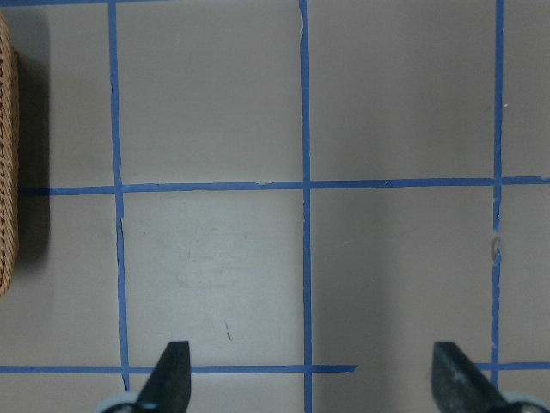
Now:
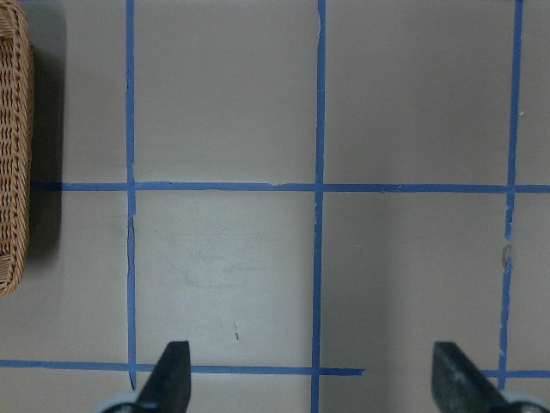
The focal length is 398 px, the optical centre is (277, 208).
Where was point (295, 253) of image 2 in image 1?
[284, 251]
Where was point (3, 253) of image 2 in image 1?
out of view
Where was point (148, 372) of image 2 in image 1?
[142, 374]
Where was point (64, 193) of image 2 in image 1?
[52, 198]
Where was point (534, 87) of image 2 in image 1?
[517, 78]
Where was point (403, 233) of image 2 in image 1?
[391, 228]
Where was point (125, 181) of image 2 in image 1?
[112, 184]
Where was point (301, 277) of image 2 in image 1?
[291, 275]
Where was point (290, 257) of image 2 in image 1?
[279, 255]
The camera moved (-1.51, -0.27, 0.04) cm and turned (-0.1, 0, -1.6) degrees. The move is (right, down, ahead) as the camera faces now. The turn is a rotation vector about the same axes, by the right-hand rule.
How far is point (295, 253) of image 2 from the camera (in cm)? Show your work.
Same point in image 1: (284, 251)
Lens distortion: small
Corrected for the turn = (284, 251) rotated by (0.1, 0, 1.6) degrees = (283, 250)
Parallax in x = 283 − 295 = -12 px
Pixels from centre = 283 − 277 = 6 px
Depth = (focal length × move right − pixels from centre × move ahead) ÷ parallax = (398 × (-1.51) − 6 × 0.04) ÷ (-12) = (-600.98 − 0.24) ÷ (-12) = -601.22 ÷ (-12) = 50.1 cm
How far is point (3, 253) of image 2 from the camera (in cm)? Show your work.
Same point in image 1: out of view, so can't triangulate
Depth ≈ 48.6 cm
